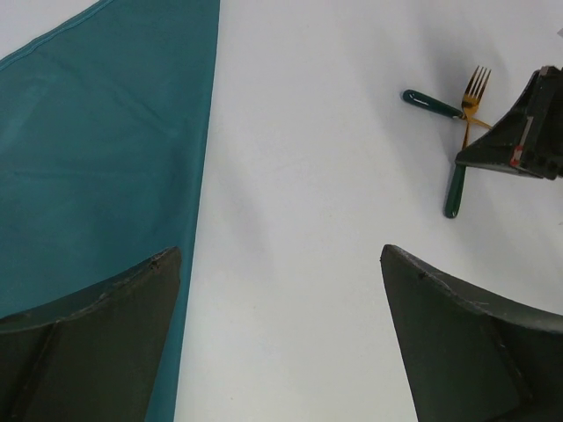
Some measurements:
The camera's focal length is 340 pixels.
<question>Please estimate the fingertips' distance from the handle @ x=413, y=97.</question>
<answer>14.1 inches from the fingertips.</answer>
